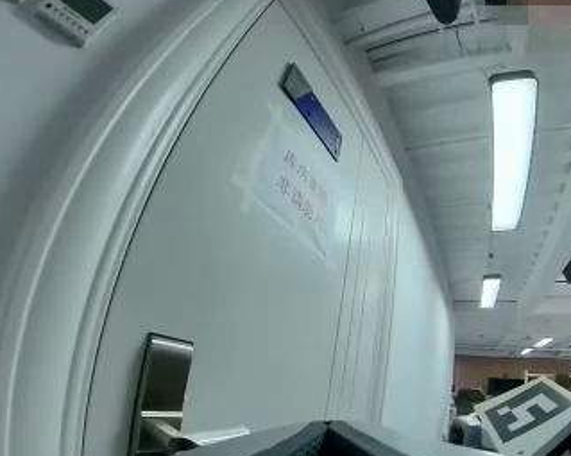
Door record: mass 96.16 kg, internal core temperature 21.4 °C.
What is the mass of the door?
96.16 kg
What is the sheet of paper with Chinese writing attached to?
The sheet of paper is taped to the door.
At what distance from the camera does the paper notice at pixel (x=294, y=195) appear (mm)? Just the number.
633
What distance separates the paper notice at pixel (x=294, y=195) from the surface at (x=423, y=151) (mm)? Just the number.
1413
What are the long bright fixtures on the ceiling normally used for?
Lighting the room
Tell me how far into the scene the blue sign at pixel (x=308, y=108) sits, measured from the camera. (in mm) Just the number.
731
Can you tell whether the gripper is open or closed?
No, too little of the gripper can be clearly seen to tell whether it is open or closed.
